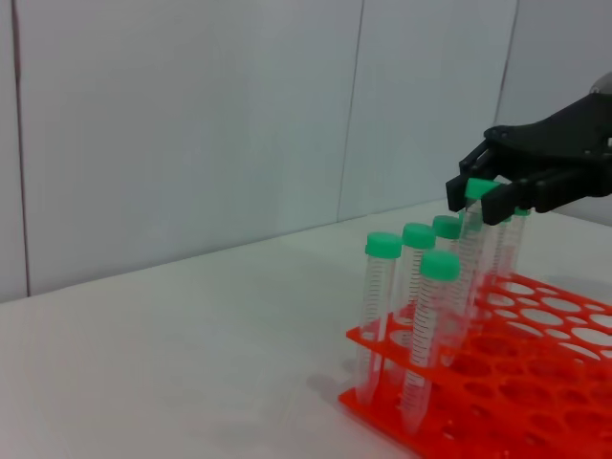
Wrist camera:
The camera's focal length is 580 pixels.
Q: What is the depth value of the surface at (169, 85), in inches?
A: roughly 21.0 in
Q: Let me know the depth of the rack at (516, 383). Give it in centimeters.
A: roughly 32.7 cm
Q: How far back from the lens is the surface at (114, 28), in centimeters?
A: roughly 48.2 cm
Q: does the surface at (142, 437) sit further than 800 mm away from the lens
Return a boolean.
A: false
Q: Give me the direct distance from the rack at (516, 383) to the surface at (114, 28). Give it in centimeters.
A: roughly 40.3 cm
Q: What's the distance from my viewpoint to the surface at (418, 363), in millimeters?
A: roughly 330 mm
